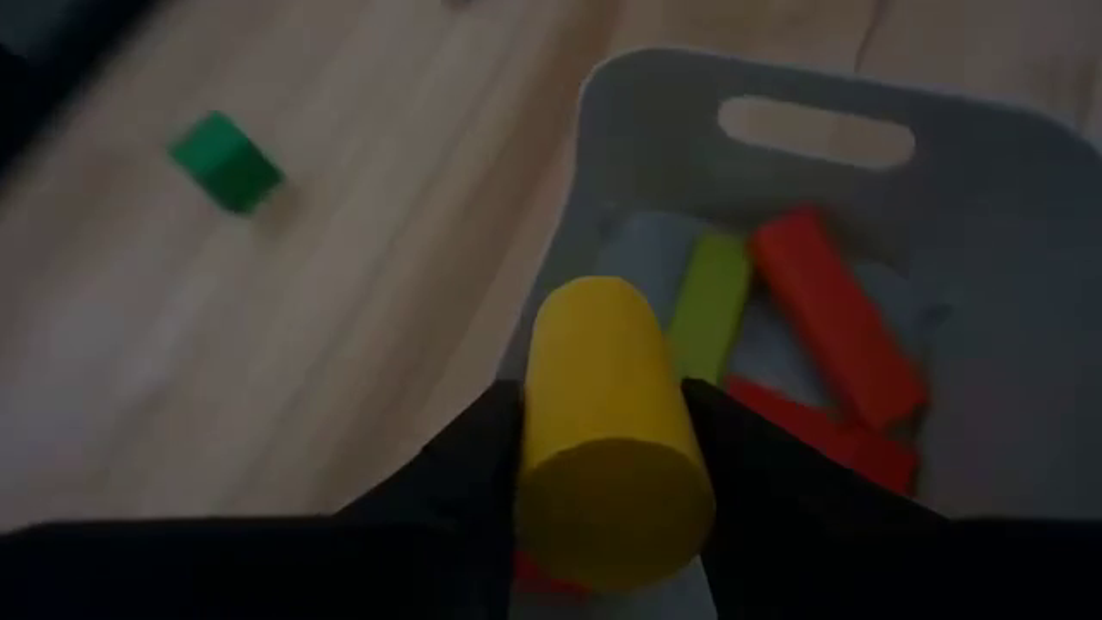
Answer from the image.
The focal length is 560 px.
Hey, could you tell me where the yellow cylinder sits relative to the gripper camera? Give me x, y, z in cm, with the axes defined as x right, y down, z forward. (0.8, 2.4, 7.8)
